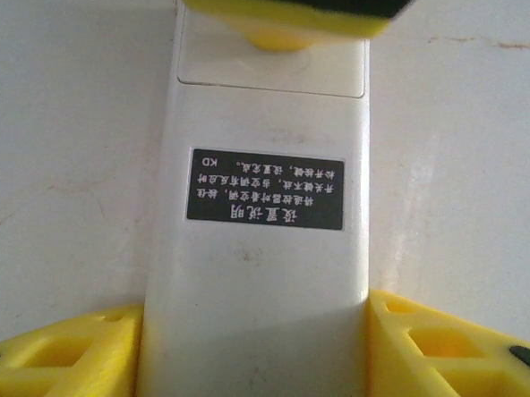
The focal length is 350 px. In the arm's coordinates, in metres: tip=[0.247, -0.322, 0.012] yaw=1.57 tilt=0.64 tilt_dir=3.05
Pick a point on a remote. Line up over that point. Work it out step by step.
Remote: pixel (255, 276)
Spot straight below the gripper: (250, 312)
Offset right in the picture ≈ 0.001 m
Offset up in the picture ≈ 0.011 m
Picture right, in the arm's axes = (cos(yaw), sin(yaw)) = (cos(1.57), sin(1.57)) = (0.001, 1.000)
Picture up, in the arm's axes = (-sin(yaw), cos(yaw)) = (-1.000, 0.001)
Move = offset right × picture right + offset up × picture up = 0.001 × (0.001, 1.000) + 0.011 × (-1.000, 0.001) = (-0.011, 0.001) m
Goal = tip + move = (0.247, -0.322) + (-0.011, 0.001) = (0.236, -0.321) m
Distance to move = √((-0.011)² + 0.001²) = 0.011 m
Lined up before moving (within 0.02 m)? 0.011 < 0.02, so yes
